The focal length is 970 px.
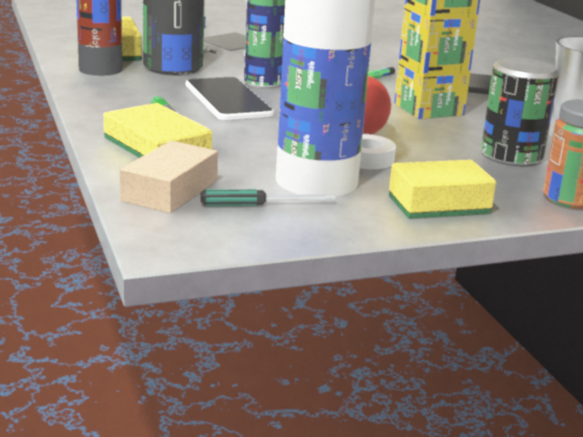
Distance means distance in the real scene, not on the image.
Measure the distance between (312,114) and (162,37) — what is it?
0.441 m

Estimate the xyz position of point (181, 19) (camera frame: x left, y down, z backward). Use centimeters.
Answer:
(14.9, -27.0, -131.7)

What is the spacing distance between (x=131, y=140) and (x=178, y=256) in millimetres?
252

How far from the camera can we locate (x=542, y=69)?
108.2 centimetres

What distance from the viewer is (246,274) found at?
855 millimetres

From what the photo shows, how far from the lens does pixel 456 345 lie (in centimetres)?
213.2

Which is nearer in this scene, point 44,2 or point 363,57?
point 363,57

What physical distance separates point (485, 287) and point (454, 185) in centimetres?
137.0

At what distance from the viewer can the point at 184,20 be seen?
1319 millimetres

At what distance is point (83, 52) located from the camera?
4.341ft

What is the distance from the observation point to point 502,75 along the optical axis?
1078 mm

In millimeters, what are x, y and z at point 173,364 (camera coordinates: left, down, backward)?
(243, 302, -2002)

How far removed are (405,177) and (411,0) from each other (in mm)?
357

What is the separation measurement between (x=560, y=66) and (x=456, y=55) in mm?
142

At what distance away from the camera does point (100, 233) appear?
92.7 cm

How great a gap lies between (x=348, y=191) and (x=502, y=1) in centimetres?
110.3

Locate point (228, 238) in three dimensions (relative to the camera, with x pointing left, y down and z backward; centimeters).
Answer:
(5.8, 1.8, -89.6)

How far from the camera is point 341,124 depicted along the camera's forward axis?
0.966 metres

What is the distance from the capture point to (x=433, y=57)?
1.213 metres
